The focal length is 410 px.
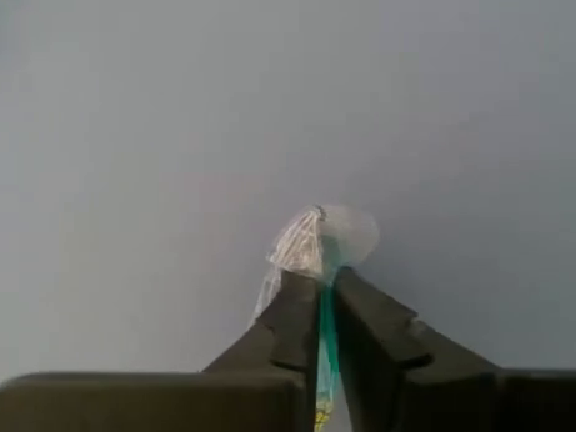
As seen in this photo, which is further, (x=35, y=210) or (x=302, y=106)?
(x=35, y=210)

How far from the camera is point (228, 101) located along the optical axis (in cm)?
13.0

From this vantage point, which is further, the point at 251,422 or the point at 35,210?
the point at 35,210

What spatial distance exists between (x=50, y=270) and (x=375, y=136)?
0.121m

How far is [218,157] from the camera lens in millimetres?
130

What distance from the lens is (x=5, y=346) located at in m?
0.146

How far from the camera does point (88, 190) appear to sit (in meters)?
0.141

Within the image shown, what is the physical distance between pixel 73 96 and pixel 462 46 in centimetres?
13.0

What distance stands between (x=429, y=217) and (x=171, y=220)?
8.0 centimetres

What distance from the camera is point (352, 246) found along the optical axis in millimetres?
118

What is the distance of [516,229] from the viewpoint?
0.109 metres

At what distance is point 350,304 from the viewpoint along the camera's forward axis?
8.2 centimetres

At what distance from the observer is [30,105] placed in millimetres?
149

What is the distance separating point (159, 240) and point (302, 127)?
59 mm

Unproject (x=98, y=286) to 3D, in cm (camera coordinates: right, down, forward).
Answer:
(-6.6, 2.4, 13.8)

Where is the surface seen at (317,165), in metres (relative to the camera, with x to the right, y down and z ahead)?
(0.009, -0.015, 0.122)

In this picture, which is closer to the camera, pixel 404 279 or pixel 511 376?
pixel 511 376
